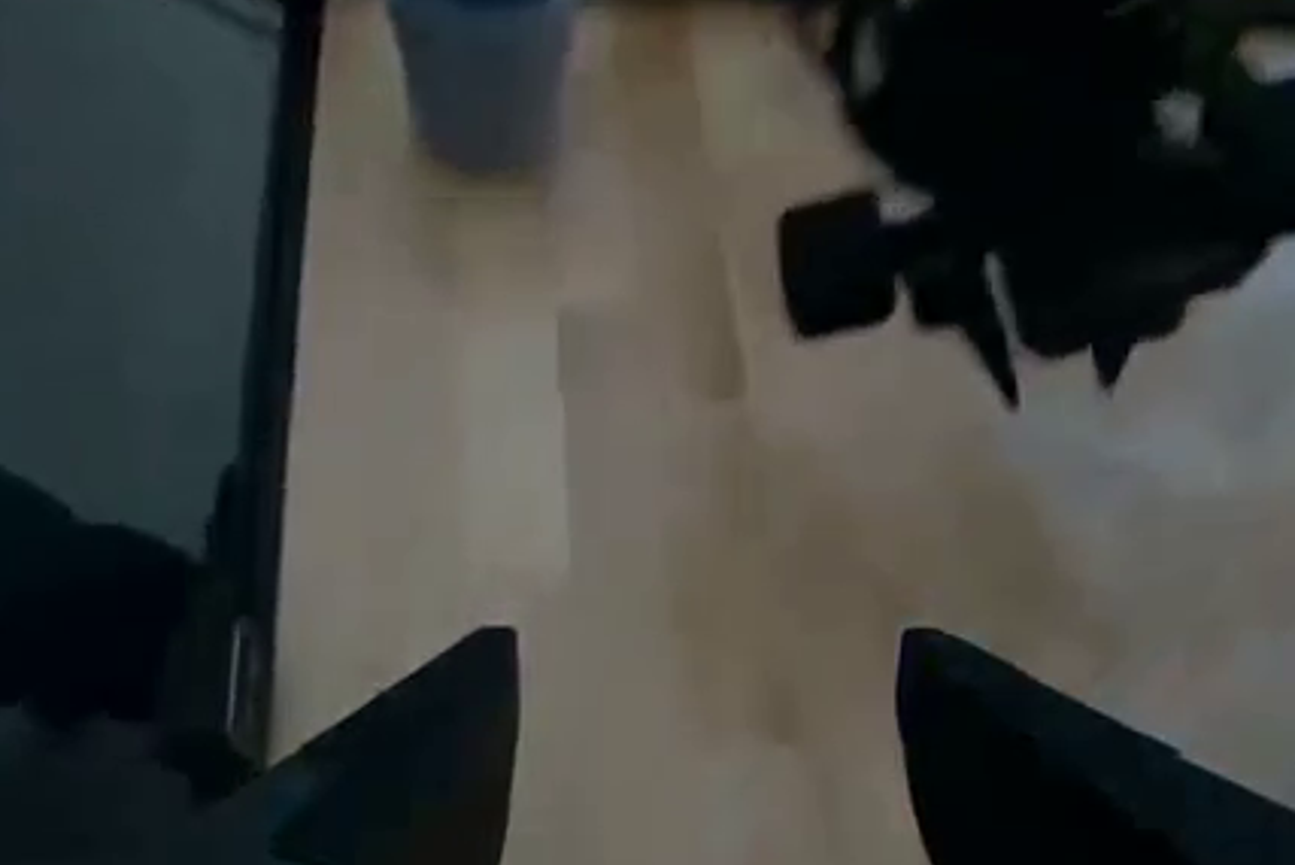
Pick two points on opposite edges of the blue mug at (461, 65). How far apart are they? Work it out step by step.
True size ≈ 7.5 cm
Edges: (404, 65), (565, 65)
Size in pixels = 565 − 404 = 161 px
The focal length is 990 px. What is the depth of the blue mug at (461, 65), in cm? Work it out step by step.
Depth = focal length × true size ÷ size in pixels = 990 × 7.5 ÷ 161 = 46.1 cm
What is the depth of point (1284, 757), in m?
0.407
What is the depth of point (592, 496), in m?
0.429
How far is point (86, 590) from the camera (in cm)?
37.0
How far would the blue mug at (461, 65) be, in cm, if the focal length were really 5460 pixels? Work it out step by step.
Depth = focal length × true size ÷ size in pixels = 5460 × 7.5 ÷ 161 = 254.3 cm
